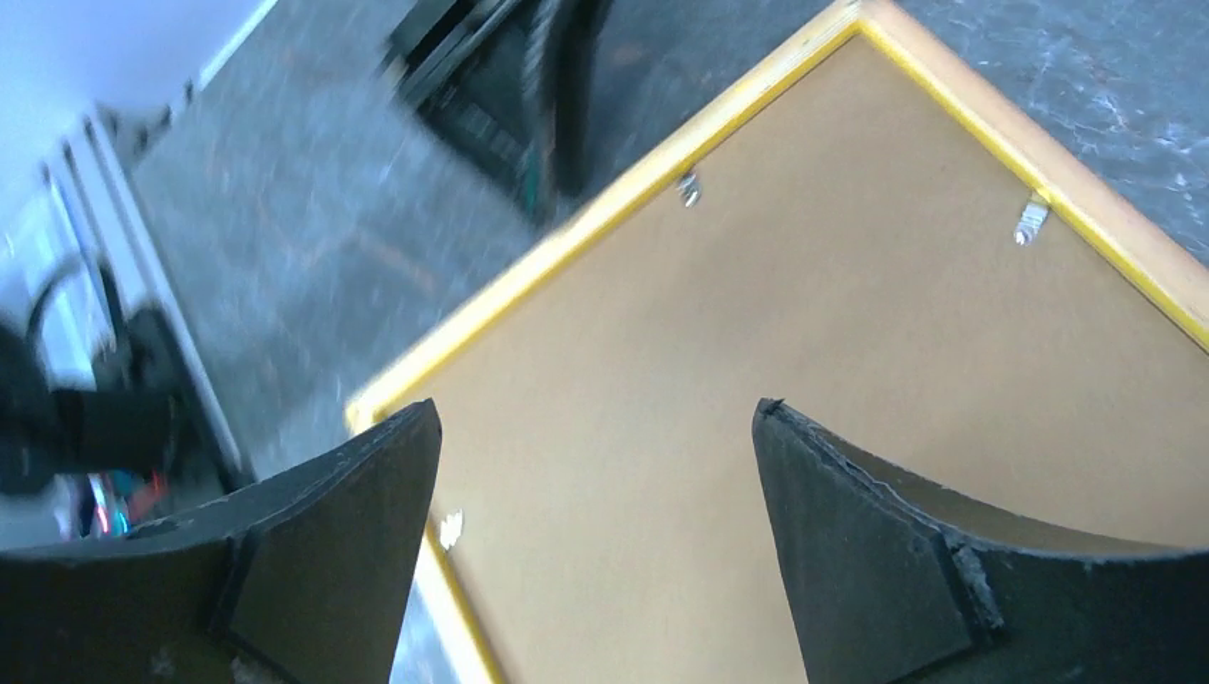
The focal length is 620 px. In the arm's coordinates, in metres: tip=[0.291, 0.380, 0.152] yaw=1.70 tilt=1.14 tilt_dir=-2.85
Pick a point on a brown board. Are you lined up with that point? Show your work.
Brown board: at (837, 291)
Where the gripper would land if it went straight down: (704, 446)
Error right in the picture ≈ 0.062 m
Error up in the picture ≈ 0.066 m
Picture right, in the arm's axes = (cos(yaw), sin(yaw)) = (cos(1.70), sin(1.70)) = (-0.129, 0.992)
Picture up, in the arm's axes = (-sin(yaw), cos(yaw)) = (-0.992, -0.129)
Move = error right * picture right + error up * picture up = 0.062 * (-0.129, 0.992) + 0.066 * (-0.992, -0.129) = (-0.073, 0.053) m
New position = tip + move = (0.291, 0.380) + (-0.073, 0.053) = (0.218, 0.433) m
Distance to move = sqrt((-0.073)^2 + 0.053^2) = 0.090 m
Lined up (within 0.02 m)? 0.090 >= 0.02, so no
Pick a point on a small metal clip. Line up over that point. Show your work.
Small metal clip: at (1034, 214)
Where the gripper would land if it went straight down: (704, 446)
Error right in the picture ≈ 0.138 m
Error up in the picture ≈ 0.088 m
Picture right, in the arm's axes = (cos(yaw), sin(yaw)) = (cos(1.70), sin(1.70)) = (-0.129, 0.992)
Picture up, in the arm's axes = (-sin(yaw), cos(yaw)) = (-0.992, -0.129)
Move = error right * picture right + error up * picture up = 0.138 * (-0.129, 0.992) + 0.088 * (-0.992, -0.129) = (-0.105, 0.126) m
New position = tip + move = (0.291, 0.380) + (-0.105, 0.126) = (0.186, 0.506) m
Distance to move = sqrt((-0.105)^2 + 0.126^2) = 0.164 m
Lined up already (within 0.02 m)? 0.164 >= 0.02, so no
